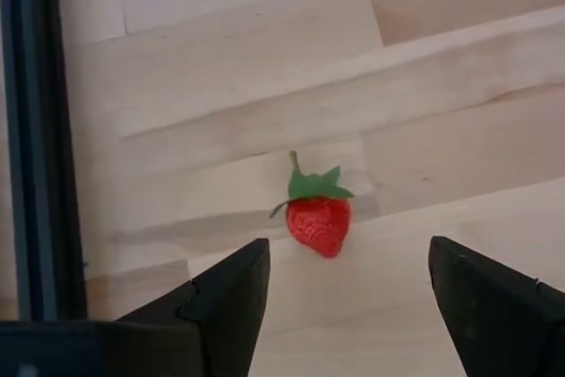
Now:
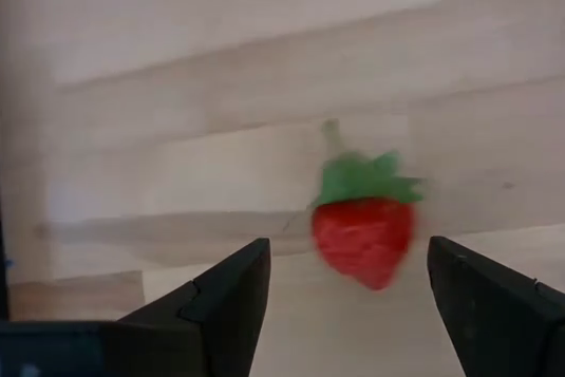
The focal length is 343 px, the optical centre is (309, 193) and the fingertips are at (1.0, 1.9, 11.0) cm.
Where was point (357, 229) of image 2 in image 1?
[313, 218]
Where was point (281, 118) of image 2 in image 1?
[276, 148]
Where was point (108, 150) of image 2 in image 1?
[158, 176]
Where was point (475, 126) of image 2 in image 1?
[402, 143]
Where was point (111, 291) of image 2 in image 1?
[164, 277]
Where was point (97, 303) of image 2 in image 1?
[153, 287]
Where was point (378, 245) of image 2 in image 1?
[328, 228]
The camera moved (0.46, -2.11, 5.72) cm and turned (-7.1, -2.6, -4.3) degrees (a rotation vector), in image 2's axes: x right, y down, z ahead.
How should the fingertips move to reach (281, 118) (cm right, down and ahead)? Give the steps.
Same point in image 1: (276, 148)
Lens distortion: small
Without the rotation = (276, 148) rotated by (7.1, 2.6, 4.3) degrees = (296, 102)
Parallax in y = 102 − 118 = -16 px
Pixels from centre = 102 − 193 = -91 px
Depth = (focal length × move down − pixels from centre × move ahead) / parallax = (343 × (-2.11) − (-91) × 5.72) / (-16) = (-723.73 − (-520.52)) / (-16) = -203.21 / (-16) = 12.7 cm
Right of the camera = (x − centre x) × depth / focal length = (281 − 309) × 12.7 / 343 = -1.0 cm
Down from the camera = (y − centre y) × depth / focal length = (118 − 193) × 12.7 / 343 = -2.8 cm
Offset = (right, down, depth) − fingertips = (-1.0, -2.8, 12.7) − (1.0, 1.9, 11.0) = (-2.0, -4.7, 1.7) cm
Between the fingers? no
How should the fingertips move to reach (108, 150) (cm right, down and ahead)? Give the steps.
Same point in image 1: (158, 176)
Lens distortion: small
Without the rotation = (158, 176) rotated by (7.1, 2.6, 4.3) degrees = (177, 123)
Parallax in x = 177 − 108 = 69 px
Pixels from centre = 177 − 309 = -132 px
Depth = (focal length × move right − pixels from centre × move ahead) / parallax = (343 × 0.46 − (-132) × 5.72) / 69 = (157.78 − (-755.04)) / 69 = 912.82 / 69 = 13.2 cm
Right of the camera = (x − centre x) × depth / focal length = (108 − 309) × 13.2 / 343 = -7.7 cm
Down from the camera = (y − centre y) × depth / focal length = (150 − 193) × 13.2 / 343 = -1.7 cm
Offset = (right, down, depth) − fingertips = (-7.7, -1.7, 13.2) − (1.0, 1.9, 11.0) = (-8.7, -3.6, 2.2) cm
Between the fingers? no
